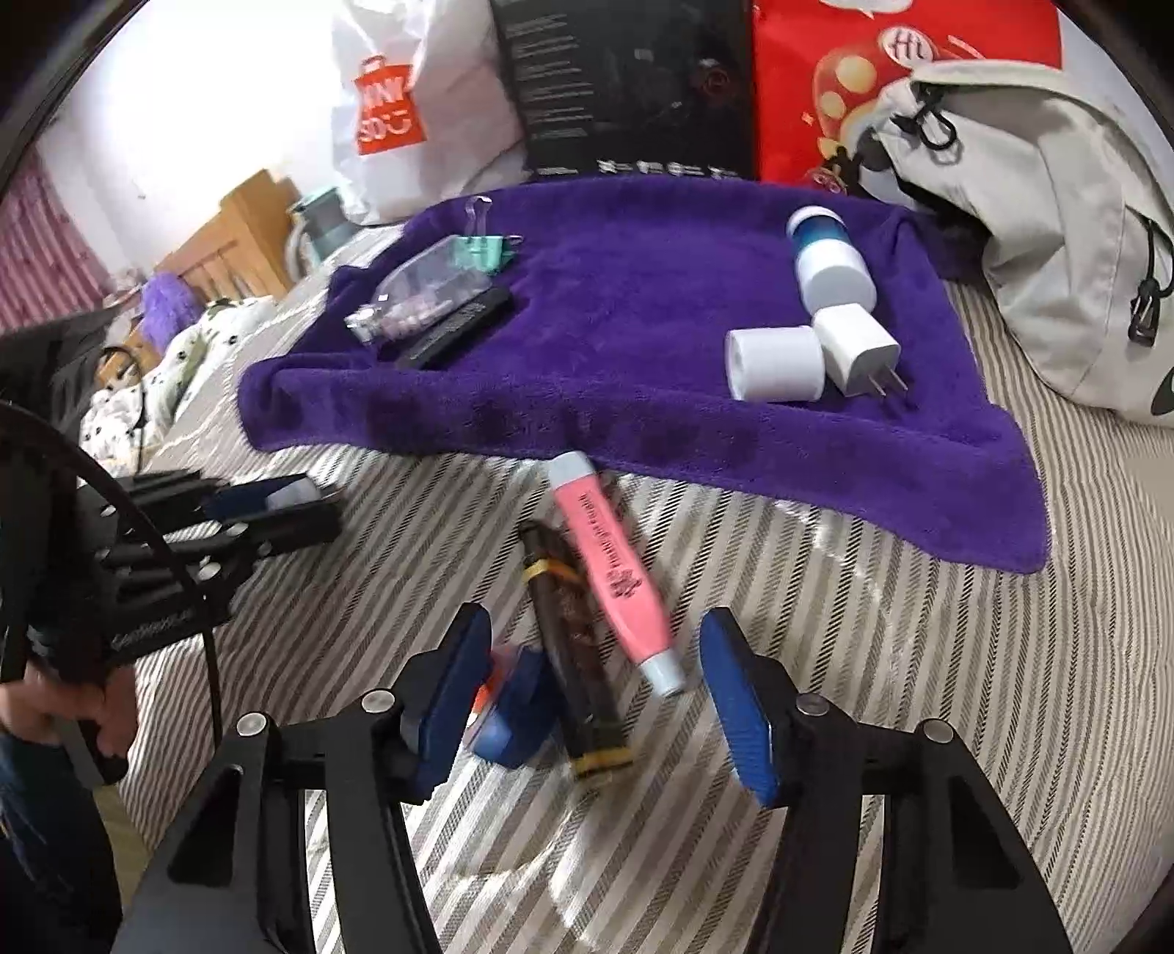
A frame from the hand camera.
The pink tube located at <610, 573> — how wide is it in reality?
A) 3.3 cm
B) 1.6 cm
B) 1.6 cm
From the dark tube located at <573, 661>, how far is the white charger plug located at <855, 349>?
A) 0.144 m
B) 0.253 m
A) 0.144 m
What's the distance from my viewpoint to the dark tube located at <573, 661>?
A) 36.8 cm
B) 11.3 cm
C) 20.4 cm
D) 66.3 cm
B) 11.3 cm
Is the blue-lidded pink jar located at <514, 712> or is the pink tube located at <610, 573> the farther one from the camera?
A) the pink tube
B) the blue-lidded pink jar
A) the pink tube
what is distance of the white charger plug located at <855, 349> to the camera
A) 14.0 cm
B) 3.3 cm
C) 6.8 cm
A) 14.0 cm
